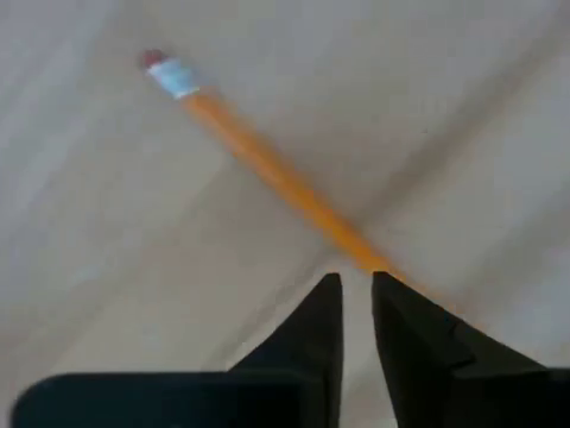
Operator: In order to align with the orange pencil at (279, 178), should the arm translate left or right?
Robot: left
Operator: In the tool frame, what's the up/down move from the current aim to the orange pencil at (279, 178)? Report lengths in m.
Robot: 0.020 up
Operator: If the hand keeps moving straight where it points, how far until the fingertips are level with the orange pencil at (279, 178)? Report lengths in m. Leave out the unit.
Robot: 0.045
